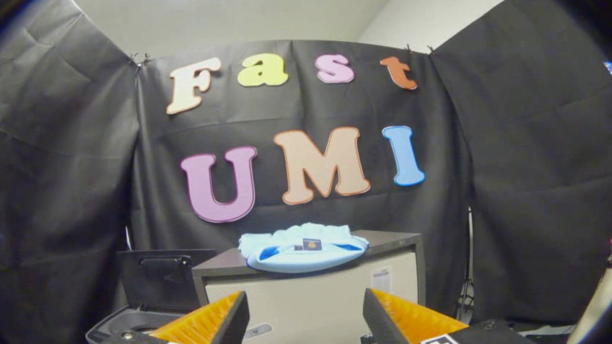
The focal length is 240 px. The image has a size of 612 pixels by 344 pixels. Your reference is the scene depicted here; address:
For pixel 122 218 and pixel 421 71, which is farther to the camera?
pixel 421 71

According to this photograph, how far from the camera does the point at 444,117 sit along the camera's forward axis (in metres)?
1.088

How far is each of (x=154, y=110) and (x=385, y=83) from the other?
1.108 m

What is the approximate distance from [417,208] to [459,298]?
2.362ft

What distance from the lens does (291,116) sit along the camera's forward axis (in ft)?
3.121

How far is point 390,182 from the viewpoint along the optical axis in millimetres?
959

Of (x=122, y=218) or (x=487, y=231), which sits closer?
(x=122, y=218)

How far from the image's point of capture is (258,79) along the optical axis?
0.980 m

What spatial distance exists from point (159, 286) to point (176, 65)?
1094 millimetres

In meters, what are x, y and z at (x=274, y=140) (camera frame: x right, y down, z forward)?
(-0.122, -0.140, 0.911)

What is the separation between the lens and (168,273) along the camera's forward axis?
1.739 ft

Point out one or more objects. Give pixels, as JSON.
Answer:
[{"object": "beige cabinet", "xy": [312, 329]}, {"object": "dark washing machine", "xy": [128, 324]}]

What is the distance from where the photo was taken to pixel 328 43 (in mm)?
1124

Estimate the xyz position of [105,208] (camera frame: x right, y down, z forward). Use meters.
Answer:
(-0.725, 0.123, 0.617)

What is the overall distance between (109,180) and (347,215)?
37.13 inches

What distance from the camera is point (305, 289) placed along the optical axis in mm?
319

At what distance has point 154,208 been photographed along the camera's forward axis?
790mm

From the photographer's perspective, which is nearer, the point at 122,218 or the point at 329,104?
the point at 122,218
